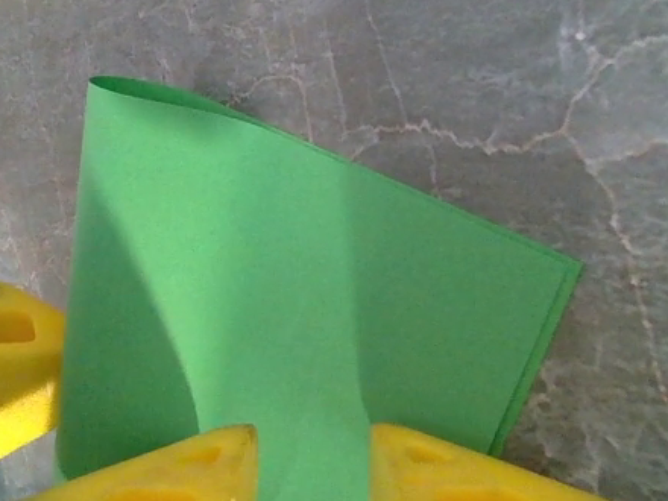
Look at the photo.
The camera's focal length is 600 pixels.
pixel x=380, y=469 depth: 8.0 centimetres
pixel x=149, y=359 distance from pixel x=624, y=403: 8.9 centimetres
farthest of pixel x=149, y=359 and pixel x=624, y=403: pixel x=149, y=359
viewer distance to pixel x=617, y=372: 7.3 centimetres
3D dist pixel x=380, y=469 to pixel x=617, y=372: 3.2 centimetres
